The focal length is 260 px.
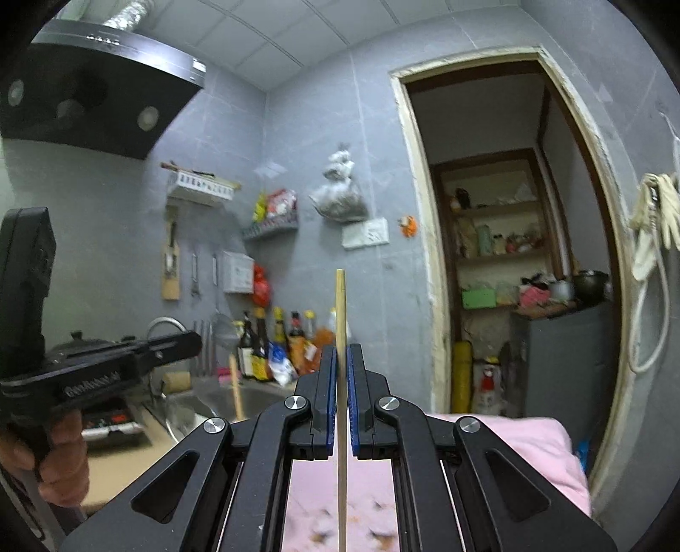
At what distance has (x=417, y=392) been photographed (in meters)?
0.793

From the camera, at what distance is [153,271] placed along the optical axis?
2.452 feet

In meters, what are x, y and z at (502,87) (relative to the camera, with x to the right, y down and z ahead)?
(1.134, -1.348, 1.132)

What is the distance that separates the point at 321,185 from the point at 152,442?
3.392ft

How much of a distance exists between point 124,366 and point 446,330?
0.845 metres

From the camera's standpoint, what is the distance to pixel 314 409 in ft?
0.253

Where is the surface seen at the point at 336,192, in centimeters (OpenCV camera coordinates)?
(-0.2, -31.8, 87.3)

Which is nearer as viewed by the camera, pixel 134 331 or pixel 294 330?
pixel 134 331

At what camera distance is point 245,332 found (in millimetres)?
949

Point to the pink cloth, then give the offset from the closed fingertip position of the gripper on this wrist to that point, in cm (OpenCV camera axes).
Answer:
[531, 442], offset (30.0, 21.0, 13.4)

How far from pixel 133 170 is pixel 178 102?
14.33 inches

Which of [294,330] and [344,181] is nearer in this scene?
[344,181]

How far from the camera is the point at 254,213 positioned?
1073 millimetres

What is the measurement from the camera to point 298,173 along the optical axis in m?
1.093

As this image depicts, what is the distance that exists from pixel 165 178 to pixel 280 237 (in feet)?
1.864

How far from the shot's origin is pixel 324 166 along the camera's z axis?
101.7 cm

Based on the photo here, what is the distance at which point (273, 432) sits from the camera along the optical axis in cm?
6.3

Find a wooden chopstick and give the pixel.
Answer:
[340, 306]
